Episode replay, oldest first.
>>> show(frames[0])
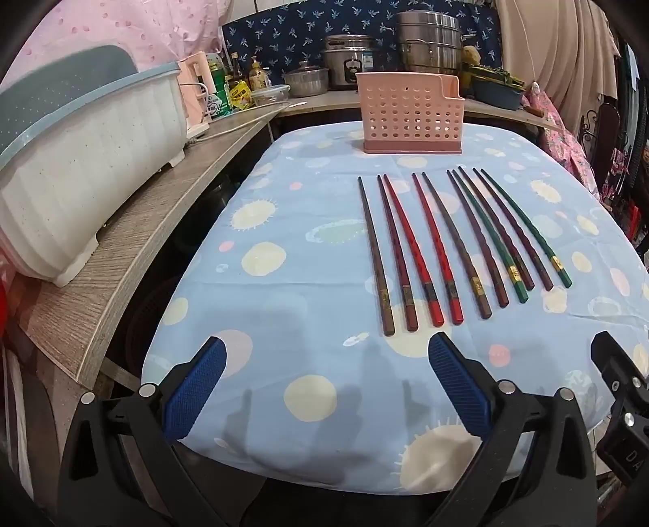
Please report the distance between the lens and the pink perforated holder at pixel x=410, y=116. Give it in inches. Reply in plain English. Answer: The distance from the camera to the pink perforated holder at pixel x=410, y=116 is 13.7 inches.
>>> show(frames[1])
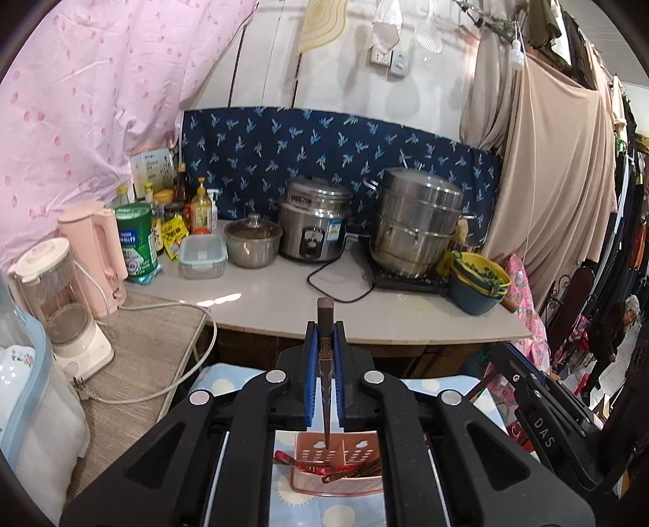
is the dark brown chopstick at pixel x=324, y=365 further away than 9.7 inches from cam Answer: no
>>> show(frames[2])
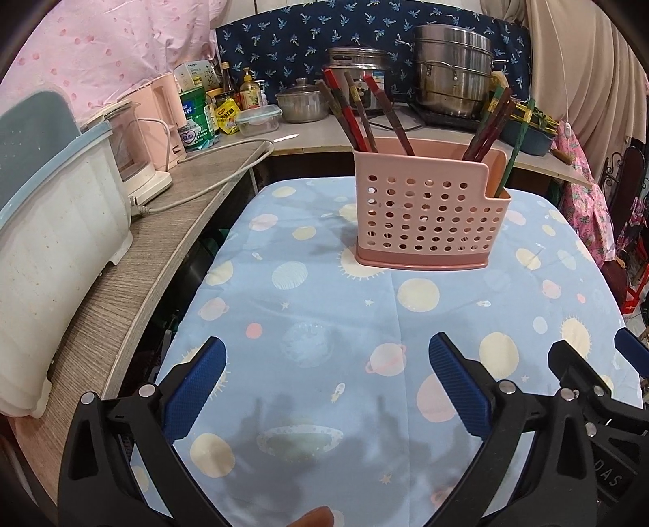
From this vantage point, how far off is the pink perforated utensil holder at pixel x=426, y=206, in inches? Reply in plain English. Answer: Looking through the camera, the pink perforated utensil holder at pixel x=426, y=206 is about 9.7 inches away.
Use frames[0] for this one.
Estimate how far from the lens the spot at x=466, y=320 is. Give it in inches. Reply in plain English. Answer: Relative to the camera, the spot at x=466, y=320 sits at a depth of 6.8 inches.
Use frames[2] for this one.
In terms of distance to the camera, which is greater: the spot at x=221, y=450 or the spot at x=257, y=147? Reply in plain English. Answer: Of the spot at x=221, y=450 and the spot at x=257, y=147, the one sitting further away is the spot at x=257, y=147.
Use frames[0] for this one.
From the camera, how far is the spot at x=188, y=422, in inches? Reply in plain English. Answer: The camera is separated from the spot at x=188, y=422 by 2.6 inches.
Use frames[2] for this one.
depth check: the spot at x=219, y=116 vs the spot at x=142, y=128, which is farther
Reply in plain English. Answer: Measured from the camera, the farther of the spot at x=219, y=116 and the spot at x=142, y=128 is the spot at x=219, y=116.
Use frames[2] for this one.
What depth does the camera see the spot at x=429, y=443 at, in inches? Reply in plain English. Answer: The distance between the camera and the spot at x=429, y=443 comes out to 6.3 inches.
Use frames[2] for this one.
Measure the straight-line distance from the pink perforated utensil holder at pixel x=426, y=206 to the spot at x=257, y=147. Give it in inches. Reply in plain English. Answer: The distance of the pink perforated utensil holder at pixel x=426, y=206 from the spot at x=257, y=147 is about 16.8 inches.
